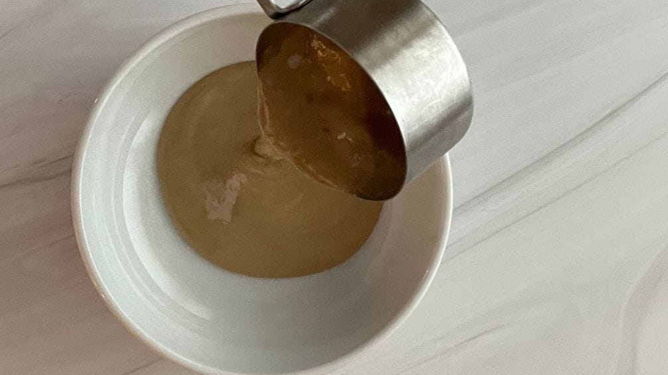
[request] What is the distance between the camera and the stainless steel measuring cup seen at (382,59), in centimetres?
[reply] About 38.2 cm
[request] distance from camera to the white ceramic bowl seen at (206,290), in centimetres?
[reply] About 46.3 cm
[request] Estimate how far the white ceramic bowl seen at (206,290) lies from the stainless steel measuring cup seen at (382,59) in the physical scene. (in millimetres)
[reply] About 132 mm
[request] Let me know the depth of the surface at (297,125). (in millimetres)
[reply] About 435 mm
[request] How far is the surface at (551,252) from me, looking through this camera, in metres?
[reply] About 0.470 m
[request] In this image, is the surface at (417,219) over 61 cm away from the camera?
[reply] No
